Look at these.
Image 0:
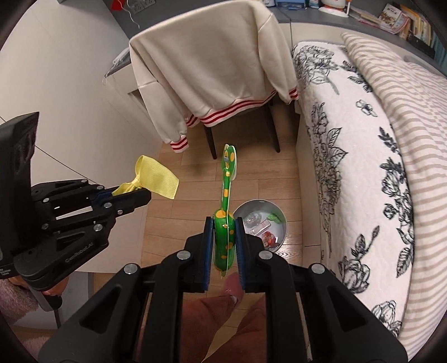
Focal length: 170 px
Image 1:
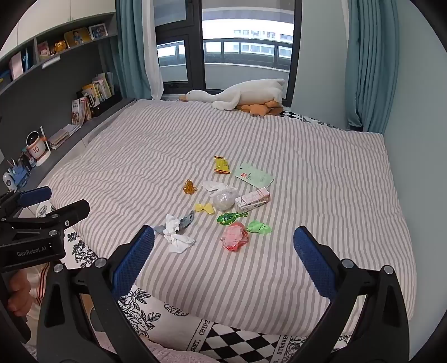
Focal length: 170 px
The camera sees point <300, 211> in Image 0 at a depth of 0.848 m.
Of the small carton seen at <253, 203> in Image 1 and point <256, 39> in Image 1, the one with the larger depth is point <256, 39> in Image 1.
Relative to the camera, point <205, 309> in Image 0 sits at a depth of 0.444 m.
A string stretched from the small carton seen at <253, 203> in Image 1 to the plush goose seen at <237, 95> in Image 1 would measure 0.744 m.
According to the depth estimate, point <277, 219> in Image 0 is 0.827 m from the camera.
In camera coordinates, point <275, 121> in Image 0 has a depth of 1.107 m.
